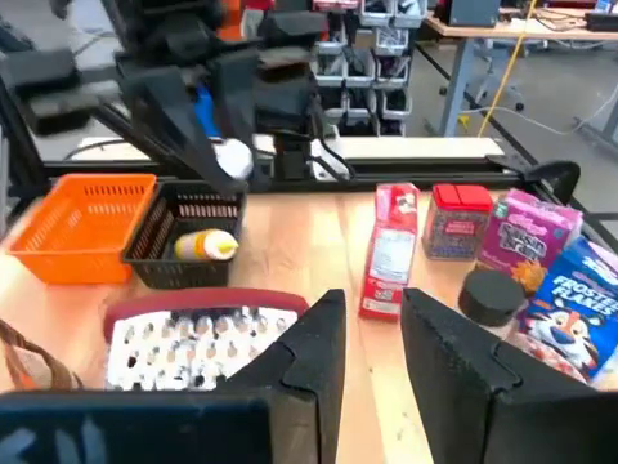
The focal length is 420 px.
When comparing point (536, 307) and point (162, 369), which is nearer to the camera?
point (162, 369)

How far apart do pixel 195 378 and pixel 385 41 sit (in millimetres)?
2097

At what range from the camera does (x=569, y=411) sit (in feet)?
0.13

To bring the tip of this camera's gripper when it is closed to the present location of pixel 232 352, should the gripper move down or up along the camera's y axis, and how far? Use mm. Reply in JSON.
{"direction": "down", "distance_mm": 60}

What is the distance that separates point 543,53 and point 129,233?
5349 mm

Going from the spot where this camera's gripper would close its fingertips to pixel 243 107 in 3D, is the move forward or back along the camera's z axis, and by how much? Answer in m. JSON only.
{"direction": "forward", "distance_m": 0.147}

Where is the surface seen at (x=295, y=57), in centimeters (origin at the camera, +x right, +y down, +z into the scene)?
(-0.9, -11.9, 28.3)

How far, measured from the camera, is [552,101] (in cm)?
343.8

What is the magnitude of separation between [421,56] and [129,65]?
456.2cm

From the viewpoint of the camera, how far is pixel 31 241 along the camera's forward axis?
0.47 meters

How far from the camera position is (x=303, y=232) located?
558 millimetres

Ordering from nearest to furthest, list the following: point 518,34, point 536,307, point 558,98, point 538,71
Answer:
1. point 536,307
2. point 518,34
3. point 558,98
4. point 538,71

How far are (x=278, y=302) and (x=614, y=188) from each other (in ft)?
9.03

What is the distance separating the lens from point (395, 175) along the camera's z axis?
649mm

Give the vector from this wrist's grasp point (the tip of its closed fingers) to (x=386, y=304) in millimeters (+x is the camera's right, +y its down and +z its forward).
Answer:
(63, 55, 308)

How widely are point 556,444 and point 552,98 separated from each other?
13.836 feet

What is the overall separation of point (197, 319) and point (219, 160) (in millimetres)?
111

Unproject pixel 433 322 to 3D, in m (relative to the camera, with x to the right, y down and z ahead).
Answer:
(0.025, 0.018, 0.080)

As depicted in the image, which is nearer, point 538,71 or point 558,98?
point 558,98

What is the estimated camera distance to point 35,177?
1.975 ft

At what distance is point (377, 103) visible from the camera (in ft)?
7.16

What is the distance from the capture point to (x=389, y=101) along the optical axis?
2.24 m

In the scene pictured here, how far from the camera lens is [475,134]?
2748 millimetres

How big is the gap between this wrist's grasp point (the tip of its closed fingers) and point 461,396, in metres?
0.04

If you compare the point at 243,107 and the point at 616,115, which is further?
the point at 616,115

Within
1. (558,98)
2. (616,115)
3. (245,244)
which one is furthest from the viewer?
(558,98)

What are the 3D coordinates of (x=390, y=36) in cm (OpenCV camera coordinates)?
(40.6, -96.3, 202.5)
